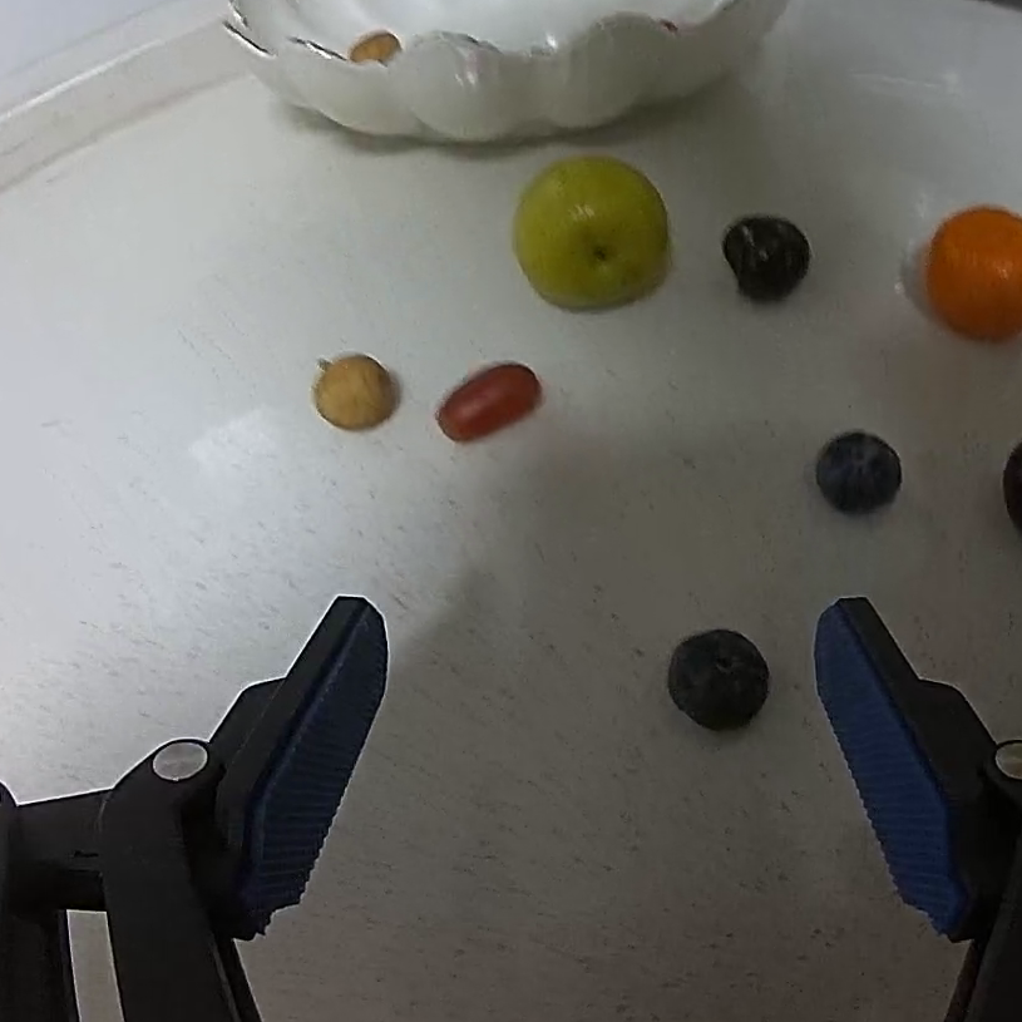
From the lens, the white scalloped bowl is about 41.6 cm away.
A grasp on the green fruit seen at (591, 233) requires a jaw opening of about 4.7 cm.
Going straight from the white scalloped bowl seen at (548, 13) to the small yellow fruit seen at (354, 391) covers 31.3 cm.
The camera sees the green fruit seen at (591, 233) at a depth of 22.2 cm.
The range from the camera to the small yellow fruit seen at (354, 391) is 20.8 cm.
